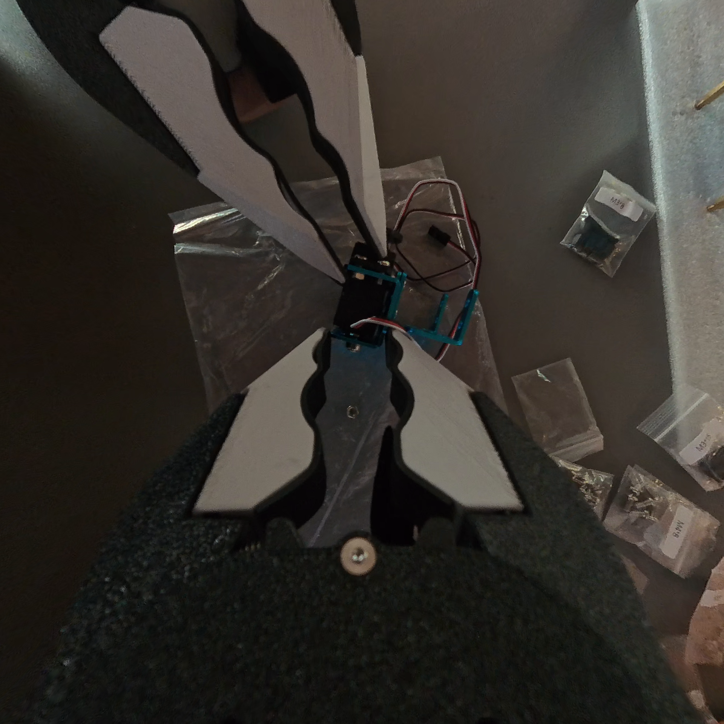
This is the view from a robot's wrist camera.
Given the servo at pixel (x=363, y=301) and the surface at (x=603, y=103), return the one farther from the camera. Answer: surface at (x=603, y=103)
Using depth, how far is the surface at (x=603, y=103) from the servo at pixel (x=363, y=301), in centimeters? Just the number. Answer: 23.0
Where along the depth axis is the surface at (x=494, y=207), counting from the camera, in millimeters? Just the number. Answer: 197
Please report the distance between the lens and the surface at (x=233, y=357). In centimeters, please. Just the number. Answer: 18.3
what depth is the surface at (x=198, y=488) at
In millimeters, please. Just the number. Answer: 67
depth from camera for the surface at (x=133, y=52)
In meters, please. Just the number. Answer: 0.091
